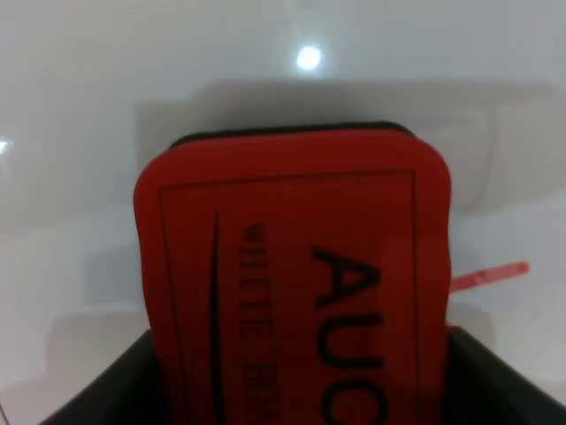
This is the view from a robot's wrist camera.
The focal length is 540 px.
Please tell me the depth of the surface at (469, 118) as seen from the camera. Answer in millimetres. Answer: About 115 mm
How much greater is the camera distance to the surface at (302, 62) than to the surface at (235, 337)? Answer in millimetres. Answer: About 24 mm
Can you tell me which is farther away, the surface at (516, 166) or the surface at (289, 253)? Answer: The surface at (516, 166)
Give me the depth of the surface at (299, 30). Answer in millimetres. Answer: About 110 mm
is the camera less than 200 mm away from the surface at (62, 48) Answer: Yes
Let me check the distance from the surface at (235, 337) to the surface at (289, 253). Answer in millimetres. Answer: About 17 mm
